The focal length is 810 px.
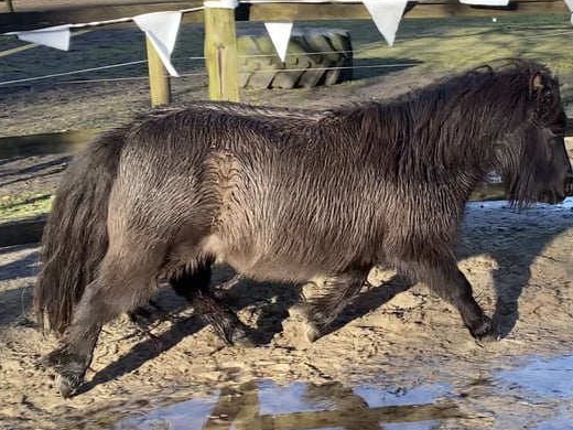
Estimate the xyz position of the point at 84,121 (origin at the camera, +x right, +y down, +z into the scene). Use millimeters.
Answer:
(-2759, -1272, 11176)

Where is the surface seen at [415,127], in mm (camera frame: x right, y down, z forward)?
(751, -509, 4705)

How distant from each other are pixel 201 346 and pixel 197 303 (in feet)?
0.86

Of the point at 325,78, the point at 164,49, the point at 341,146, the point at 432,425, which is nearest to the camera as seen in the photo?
the point at 432,425

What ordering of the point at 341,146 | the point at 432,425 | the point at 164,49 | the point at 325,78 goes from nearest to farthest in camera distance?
the point at 432,425
the point at 341,146
the point at 164,49
the point at 325,78

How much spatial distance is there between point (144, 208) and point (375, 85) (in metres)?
9.25

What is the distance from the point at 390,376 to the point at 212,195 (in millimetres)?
1378

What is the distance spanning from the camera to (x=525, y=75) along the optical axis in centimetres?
470

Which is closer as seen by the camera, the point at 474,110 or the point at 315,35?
the point at 474,110

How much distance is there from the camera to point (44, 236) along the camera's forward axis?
4.52 metres

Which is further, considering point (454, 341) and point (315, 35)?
point (315, 35)

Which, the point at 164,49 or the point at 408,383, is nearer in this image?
the point at 408,383

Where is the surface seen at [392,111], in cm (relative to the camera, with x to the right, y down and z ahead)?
(62, -60, 475)

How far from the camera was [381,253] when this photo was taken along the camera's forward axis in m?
4.71

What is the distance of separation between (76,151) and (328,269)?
2.05 meters

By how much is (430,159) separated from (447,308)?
116 cm

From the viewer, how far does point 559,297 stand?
537 cm

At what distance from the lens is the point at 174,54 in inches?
643

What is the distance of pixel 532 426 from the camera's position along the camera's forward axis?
12.4 feet

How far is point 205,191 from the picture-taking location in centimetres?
432

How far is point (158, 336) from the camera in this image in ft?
16.7

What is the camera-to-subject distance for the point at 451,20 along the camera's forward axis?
20825 millimetres

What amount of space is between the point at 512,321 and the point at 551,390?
969 millimetres
